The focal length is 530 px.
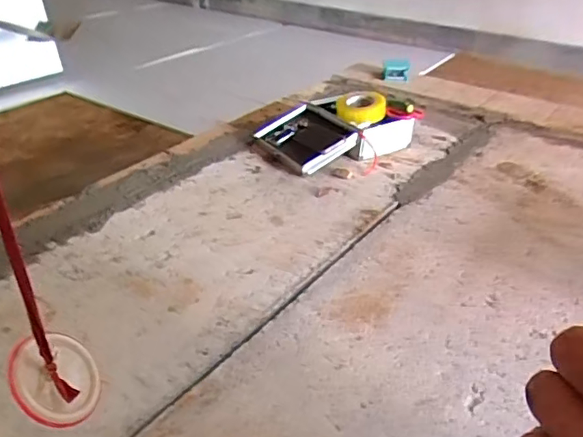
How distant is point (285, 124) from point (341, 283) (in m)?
0.659

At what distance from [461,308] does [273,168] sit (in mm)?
649

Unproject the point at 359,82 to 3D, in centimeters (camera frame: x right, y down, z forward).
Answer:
(26.3, -53.1, 208.2)

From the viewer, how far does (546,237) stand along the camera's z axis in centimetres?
114.0

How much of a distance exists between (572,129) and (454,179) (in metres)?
0.598

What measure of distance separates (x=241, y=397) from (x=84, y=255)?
1.578 ft

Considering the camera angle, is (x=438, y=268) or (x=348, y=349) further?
(x=438, y=268)

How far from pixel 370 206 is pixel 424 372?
1.699 feet

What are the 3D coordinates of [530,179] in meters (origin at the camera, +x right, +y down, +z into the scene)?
(0.616, -0.099, 1.376)

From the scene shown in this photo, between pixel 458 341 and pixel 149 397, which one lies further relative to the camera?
pixel 458 341

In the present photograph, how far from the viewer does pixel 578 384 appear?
0.629ft

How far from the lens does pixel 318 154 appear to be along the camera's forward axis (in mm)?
1327

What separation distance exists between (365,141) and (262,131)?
0.301 m

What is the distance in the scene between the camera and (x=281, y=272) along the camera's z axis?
1014 mm

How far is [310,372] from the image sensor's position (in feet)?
2.623

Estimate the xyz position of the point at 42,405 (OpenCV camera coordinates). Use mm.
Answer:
(-132, 99, 285)

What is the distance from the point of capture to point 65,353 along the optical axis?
0.315 meters

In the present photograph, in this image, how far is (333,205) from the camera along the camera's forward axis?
4.088 feet

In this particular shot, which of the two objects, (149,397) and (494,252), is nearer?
(149,397)

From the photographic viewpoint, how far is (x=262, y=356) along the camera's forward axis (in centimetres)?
82.7

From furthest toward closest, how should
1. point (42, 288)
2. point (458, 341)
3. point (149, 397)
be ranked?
point (42, 288) > point (458, 341) > point (149, 397)

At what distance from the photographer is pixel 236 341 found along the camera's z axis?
2.848 feet

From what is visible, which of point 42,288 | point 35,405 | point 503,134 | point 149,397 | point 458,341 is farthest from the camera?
point 503,134
